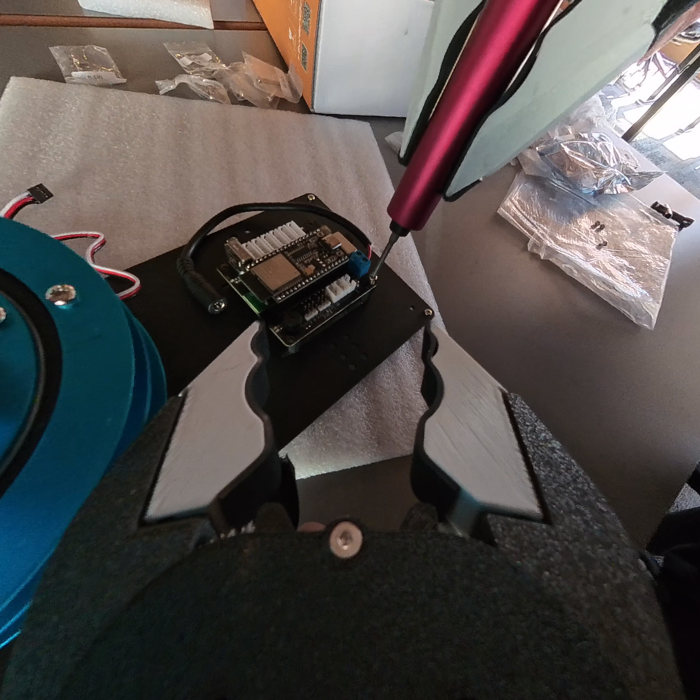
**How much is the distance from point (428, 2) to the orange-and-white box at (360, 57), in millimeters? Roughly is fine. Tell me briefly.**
64 millimeters or so.

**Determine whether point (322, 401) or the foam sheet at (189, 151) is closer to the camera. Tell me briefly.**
Point (322, 401) is nearer the lens.

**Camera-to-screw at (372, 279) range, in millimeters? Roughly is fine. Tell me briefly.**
Its depth is about 171 millimeters.

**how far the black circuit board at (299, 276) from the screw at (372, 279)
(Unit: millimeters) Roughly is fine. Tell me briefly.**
It comes to 45 millimeters.

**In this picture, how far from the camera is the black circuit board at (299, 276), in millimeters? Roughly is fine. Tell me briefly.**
147 millimeters or so.

